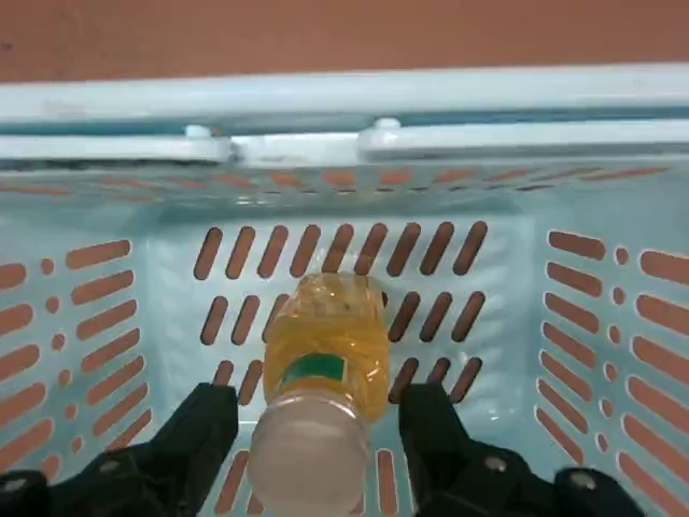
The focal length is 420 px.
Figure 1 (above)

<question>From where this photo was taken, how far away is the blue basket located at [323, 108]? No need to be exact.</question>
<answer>Estimated at 4 inches.</answer>
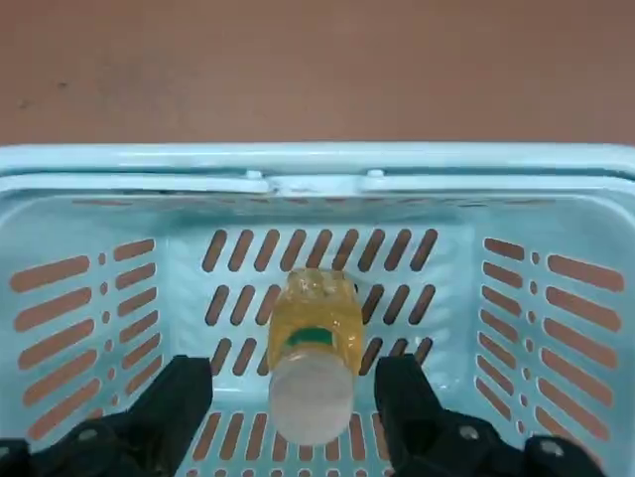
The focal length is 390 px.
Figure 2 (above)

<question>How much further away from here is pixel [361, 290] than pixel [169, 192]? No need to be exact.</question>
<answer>by 7 inches</answer>
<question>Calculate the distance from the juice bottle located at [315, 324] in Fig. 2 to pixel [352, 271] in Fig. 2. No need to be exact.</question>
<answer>Somewhere around 4 inches.</answer>
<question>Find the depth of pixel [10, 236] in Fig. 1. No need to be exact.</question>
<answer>Pixel [10, 236] in Fig. 1 sits about 7 inches away.</answer>
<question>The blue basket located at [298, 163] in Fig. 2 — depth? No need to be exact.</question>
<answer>Approximately 5 inches.</answer>
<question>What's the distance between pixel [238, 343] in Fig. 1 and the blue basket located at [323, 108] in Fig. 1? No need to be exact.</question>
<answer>~9 inches</answer>
